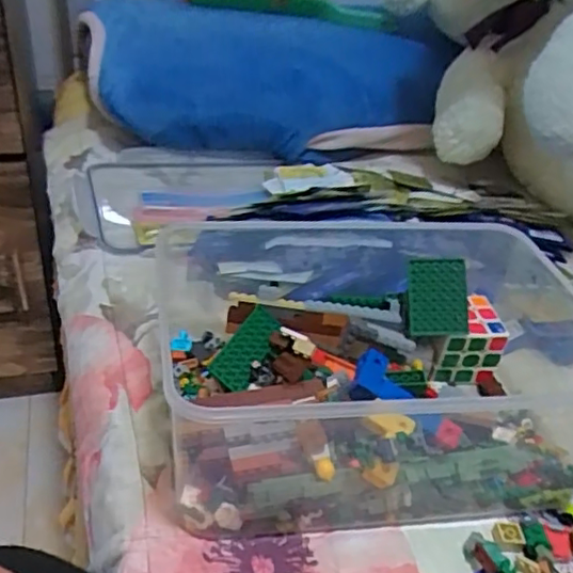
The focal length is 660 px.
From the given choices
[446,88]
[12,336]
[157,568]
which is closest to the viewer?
[157,568]

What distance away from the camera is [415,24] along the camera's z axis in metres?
1.03

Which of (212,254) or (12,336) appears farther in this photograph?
(12,336)

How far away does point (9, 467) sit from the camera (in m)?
1.07

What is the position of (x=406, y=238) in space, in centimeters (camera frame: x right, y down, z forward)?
(10.4, -4.1, 57.1)

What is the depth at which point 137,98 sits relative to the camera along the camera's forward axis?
0.92 meters

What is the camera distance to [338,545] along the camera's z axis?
0.42m

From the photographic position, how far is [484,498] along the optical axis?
472mm

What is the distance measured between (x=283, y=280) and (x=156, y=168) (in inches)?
14.53

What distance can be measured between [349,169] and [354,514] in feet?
2.03

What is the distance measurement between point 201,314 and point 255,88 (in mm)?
409

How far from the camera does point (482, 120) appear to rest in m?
0.85

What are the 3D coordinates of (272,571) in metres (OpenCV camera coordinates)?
(-0.009, 0.175, 0.397)

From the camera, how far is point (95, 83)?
91.6 cm

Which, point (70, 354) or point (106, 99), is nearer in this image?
point (70, 354)

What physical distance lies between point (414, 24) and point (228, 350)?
72.7cm

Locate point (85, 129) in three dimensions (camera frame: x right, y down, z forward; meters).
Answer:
(-0.297, -0.232, 0.979)

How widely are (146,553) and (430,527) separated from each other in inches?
7.51

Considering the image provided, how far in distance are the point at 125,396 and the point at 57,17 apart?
1.04 meters

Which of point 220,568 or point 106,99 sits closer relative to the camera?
point 220,568

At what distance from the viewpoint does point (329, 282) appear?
61.3 centimetres

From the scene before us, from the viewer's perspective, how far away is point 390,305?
563mm

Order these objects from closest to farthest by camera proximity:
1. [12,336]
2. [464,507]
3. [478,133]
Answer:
[464,507]
[478,133]
[12,336]
